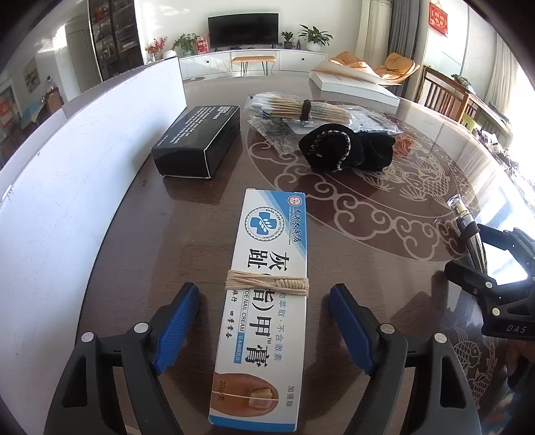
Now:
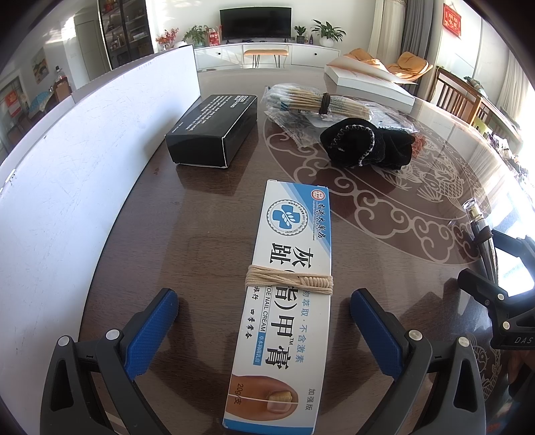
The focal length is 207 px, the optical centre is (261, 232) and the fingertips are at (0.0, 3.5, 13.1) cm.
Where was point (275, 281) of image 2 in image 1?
[252, 284]
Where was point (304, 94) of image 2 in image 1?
[285, 102]
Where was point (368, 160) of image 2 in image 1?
[347, 164]
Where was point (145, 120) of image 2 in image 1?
[132, 134]
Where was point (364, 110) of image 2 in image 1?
[344, 114]
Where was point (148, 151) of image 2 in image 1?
[136, 164]
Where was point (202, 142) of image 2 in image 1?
[185, 155]
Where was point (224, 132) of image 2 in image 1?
[206, 143]
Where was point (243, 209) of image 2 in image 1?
[225, 218]
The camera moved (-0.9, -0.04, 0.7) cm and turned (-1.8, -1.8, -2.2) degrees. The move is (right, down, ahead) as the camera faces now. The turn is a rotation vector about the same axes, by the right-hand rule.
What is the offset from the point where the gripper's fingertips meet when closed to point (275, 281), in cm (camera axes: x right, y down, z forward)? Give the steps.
In image 1: (252, 284)
Lens distortion: small
Corrected for the turn = (252, 284) rotated by (1.8, 1.8, 2.2) degrees = (257, 277)
Shift in x = 257 - 275 = -18 px
Pixels from centre = 257 - 261 = -4 px
Depth = (focal length × move right - pixels from centre × move ahead) / shift = (207 × (-0.9) - (-4) × 0.7) / (-18) = (-186.3 - (-2.8)) / (-18) = -183.5 / (-18) = 10.2 cm
Right of the camera = (x - centre x) × depth / focal length = (275 - 261) × 10.2 / 207 = 0.7 cm
Down from the camera = (y - centre y) × depth / focal length = (281 - 232) × 10.2 / 207 = 2.4 cm
Offset = (right, down, depth) - fingertips = (0.7, 2.4, 10.2) - (0.0, 3.5, 13.1) = (0.7, -1.1, -2.9) cm
Between the fingers? maybe
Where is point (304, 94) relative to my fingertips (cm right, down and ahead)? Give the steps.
In image 1: (285, 102)
Lens distortion: too large to triangulate
Depth ≈ 19.8 cm
Right of the camera ≈ 5.0 cm
Down from the camera ≈ -16.1 cm
Offset = (right, down, depth) - fingertips = (5.0, -16.1, 19.8) - (0.0, 3.5, 13.1) = (5.0, -19.6, 6.7) cm
Between the fingers? no
